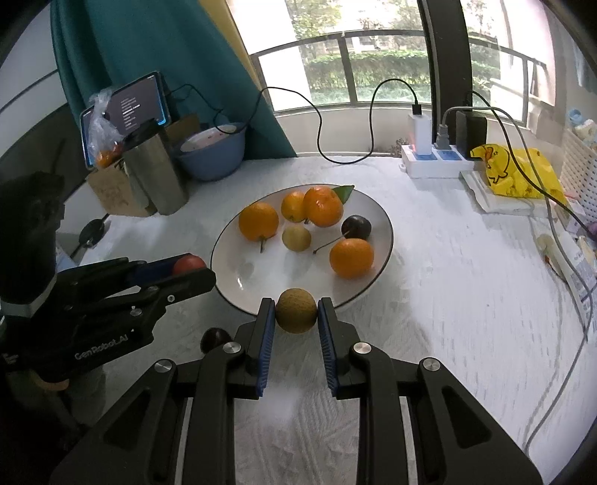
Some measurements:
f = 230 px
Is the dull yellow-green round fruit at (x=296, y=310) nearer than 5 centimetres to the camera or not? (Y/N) N.
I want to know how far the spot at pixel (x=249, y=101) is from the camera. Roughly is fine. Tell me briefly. Somewhere near 34 centimetres.
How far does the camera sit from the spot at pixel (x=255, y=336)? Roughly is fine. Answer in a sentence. The spot at pixel (x=255, y=336) sits about 9 centimetres away.
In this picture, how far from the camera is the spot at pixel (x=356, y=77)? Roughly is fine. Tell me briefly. Around 141 centimetres.
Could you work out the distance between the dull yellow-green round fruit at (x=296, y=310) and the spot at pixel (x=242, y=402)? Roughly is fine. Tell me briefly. Close to 10 centimetres.
